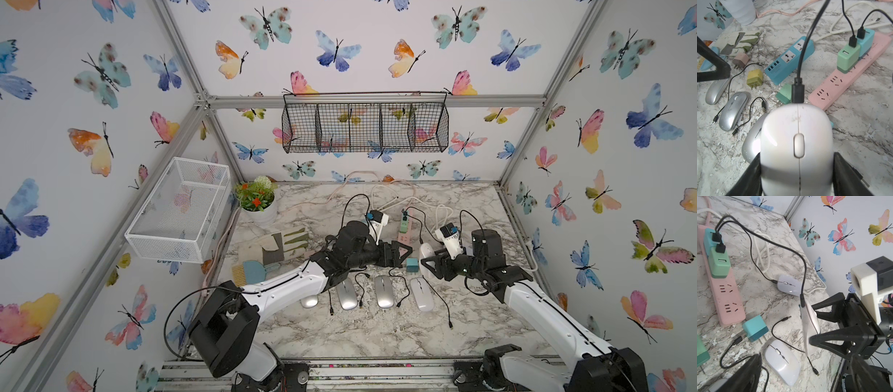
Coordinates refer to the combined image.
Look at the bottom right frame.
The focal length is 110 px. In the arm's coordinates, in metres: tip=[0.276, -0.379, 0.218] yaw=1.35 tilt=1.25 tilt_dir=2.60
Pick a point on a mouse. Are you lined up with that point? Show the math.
Mouse: at (812, 321)
Where the gripper would land if lowered vertically: (733, 373)
Gap right in the picture ≈ 0.044 m
Gap up in the picture ≈ 0.055 m
Picture right, in the arm's axes = (cos(yaw), sin(yaw)) = (cos(1.35), sin(1.35)) = (0.219, 0.976)
Picture up, in the arm's axes = (-sin(yaw), cos(yaw)) = (-0.976, 0.219)
Move = gap right × picture right + gap up × picture up = 0.044 × (0.219, 0.976) + 0.055 × (-0.976, 0.219) = (-0.044, 0.055) m
Goal = tip + move = (0.276, -0.379) + (-0.044, 0.055) = (0.232, -0.324) m
Distance to move = √((-0.044)² + 0.055²) = 0.070 m
Lined up (within 0.02 m)? 0.070 ≥ 0.02, so no
